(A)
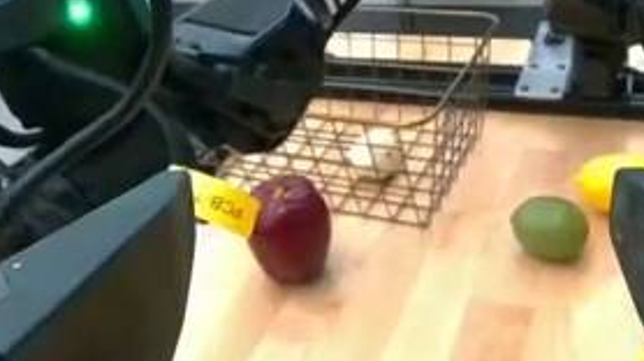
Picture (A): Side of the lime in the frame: right.
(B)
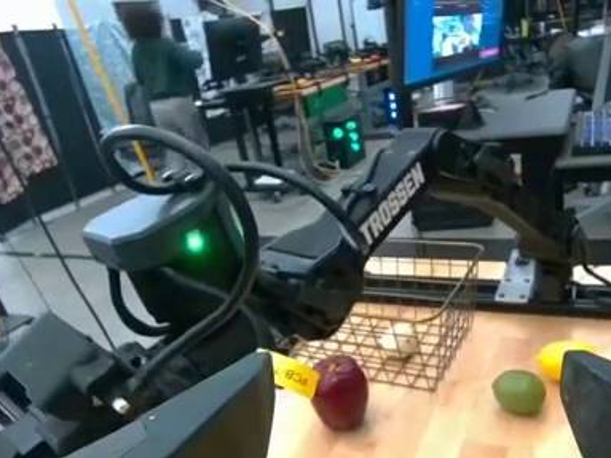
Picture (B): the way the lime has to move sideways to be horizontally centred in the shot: left.
